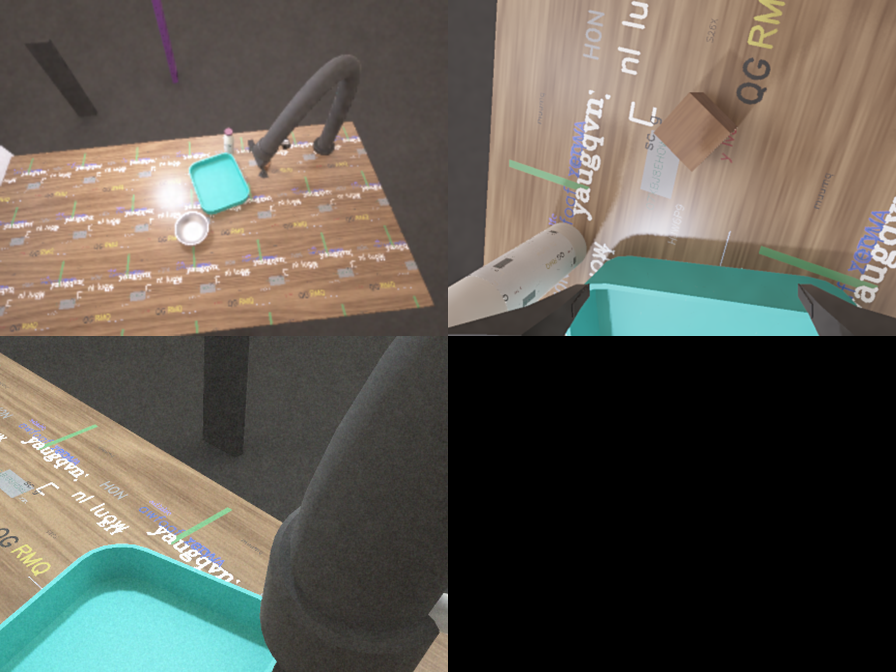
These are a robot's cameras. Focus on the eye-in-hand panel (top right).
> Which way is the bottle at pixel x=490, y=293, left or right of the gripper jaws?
Left
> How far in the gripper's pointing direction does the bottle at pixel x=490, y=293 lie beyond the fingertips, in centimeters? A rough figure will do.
4 centimeters
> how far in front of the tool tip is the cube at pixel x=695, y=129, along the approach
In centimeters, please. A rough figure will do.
5 centimeters
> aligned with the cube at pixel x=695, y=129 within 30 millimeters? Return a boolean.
False
